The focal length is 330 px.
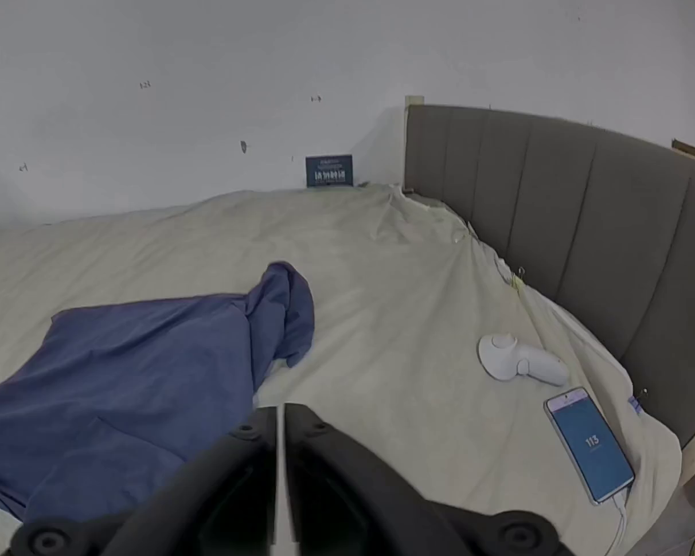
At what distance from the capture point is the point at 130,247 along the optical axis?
27.23 inches

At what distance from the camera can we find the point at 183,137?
3.234ft

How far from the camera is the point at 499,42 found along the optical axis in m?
1.056

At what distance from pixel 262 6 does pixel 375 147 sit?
2.191 feet

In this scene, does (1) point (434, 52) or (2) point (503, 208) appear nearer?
(2) point (503, 208)

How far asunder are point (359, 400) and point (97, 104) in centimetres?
128.0

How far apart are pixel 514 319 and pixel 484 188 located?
1.067 feet

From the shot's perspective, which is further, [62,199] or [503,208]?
[62,199]

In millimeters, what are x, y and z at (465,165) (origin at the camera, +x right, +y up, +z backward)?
(293, 263, -733)

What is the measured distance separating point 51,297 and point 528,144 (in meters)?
0.980

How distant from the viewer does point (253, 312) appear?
0.442m

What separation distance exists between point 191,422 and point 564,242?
1.927ft

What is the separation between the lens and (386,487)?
0.063 meters

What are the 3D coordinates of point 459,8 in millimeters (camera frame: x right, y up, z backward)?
(502, 1034, -961)

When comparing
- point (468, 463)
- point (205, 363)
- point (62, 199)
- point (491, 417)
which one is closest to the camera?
point (468, 463)

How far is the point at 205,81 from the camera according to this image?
0.913 meters

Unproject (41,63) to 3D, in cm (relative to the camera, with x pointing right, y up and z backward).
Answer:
(-111.4, 83.4, -65.5)

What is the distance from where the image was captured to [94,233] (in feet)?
2.604

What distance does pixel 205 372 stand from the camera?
1.233ft

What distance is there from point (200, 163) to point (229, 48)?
1.422ft

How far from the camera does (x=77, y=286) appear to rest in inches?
20.54

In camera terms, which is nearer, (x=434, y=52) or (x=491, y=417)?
(x=491, y=417)

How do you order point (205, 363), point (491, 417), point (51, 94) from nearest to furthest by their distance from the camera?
1. point (491, 417)
2. point (205, 363)
3. point (51, 94)
